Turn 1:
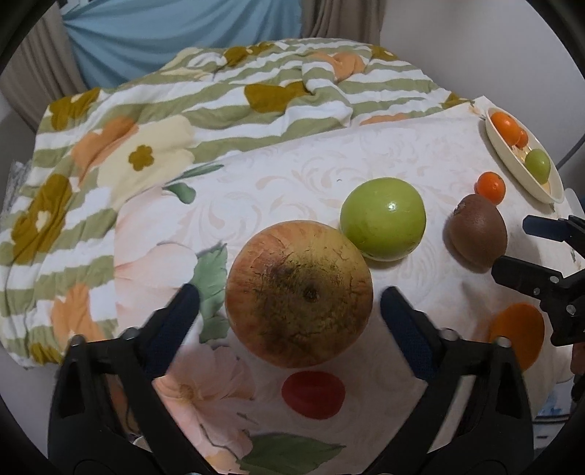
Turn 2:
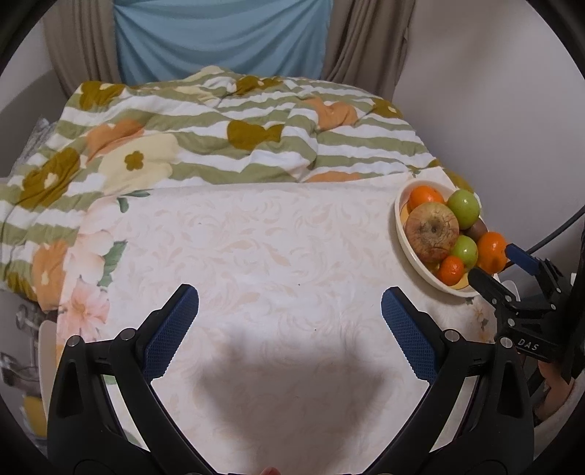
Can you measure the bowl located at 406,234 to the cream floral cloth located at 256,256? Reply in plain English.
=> The distance of the bowl located at 406,234 from the cream floral cloth located at 256,256 is about 0.178 m.
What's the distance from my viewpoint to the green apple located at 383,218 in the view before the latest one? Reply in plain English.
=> Along the camera's viewing axis, the green apple located at 383,218 in the view before the latest one is 0.115 m out.
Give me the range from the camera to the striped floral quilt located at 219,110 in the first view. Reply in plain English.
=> The camera sees the striped floral quilt located at 219,110 in the first view at a depth of 0.496 m.
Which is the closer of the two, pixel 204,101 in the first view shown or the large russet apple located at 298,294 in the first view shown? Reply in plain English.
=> Checking pixel 204,101 in the first view shown against the large russet apple located at 298,294 in the first view shown, the one with less depth is the large russet apple located at 298,294 in the first view shown.
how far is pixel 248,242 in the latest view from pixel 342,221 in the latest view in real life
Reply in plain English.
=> Between pixel 342,221 in the latest view and pixel 248,242 in the latest view, the distance is 0.123 m.
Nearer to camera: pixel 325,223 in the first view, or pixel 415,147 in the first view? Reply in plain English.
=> Between pixel 325,223 in the first view and pixel 415,147 in the first view, the one more in the foreground is pixel 325,223 in the first view.
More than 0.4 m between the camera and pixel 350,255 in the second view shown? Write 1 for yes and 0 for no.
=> 0
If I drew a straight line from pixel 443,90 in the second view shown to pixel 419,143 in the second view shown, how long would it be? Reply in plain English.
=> From pixel 443,90 in the second view shown to pixel 419,143 in the second view shown it is 0.355 m.
